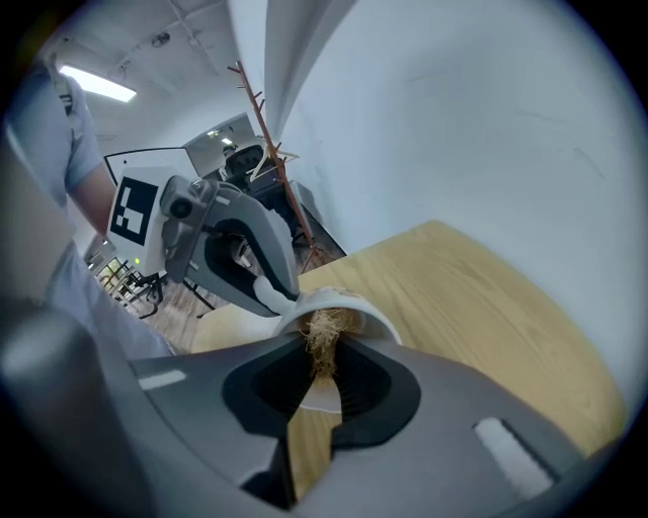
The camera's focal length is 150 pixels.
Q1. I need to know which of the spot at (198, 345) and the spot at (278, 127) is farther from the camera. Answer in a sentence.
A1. The spot at (278, 127) is deeper.

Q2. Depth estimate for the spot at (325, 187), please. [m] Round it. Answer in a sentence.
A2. That's 1.07 m.

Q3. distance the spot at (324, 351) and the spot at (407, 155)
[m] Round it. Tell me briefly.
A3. Somewhere around 0.44 m.

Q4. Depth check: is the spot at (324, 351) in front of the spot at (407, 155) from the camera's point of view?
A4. Yep

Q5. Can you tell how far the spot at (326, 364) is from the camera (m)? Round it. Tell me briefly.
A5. Estimated at 0.10 m.

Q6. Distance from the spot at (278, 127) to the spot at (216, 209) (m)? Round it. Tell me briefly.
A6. Around 2.20 m.

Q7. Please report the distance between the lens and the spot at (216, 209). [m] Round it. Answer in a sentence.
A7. It's 0.11 m away.

